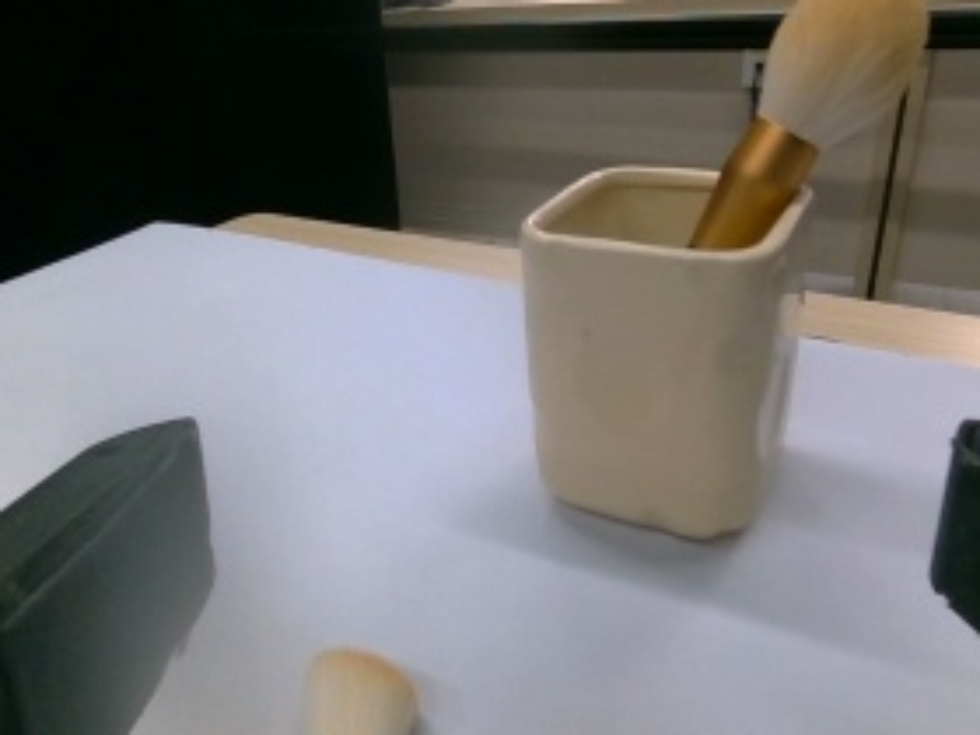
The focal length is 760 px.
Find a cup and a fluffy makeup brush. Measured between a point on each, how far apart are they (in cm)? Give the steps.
Cup: pixel (659, 320), depth ≈ 22.3 cm
Fluffy makeup brush: pixel (362, 694), depth ≈ 20.1 cm
Gap in the image plane ≈ 13.1 cm
Depth gap = 22.3 − 20.1 = 2.2 cm
Distance = √(gap in the image plane² + depth gap²) = √(13.1² + 2.2²) = 13.3 cm
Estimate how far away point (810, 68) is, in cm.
22.2
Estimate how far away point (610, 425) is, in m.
0.249
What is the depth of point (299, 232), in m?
0.675
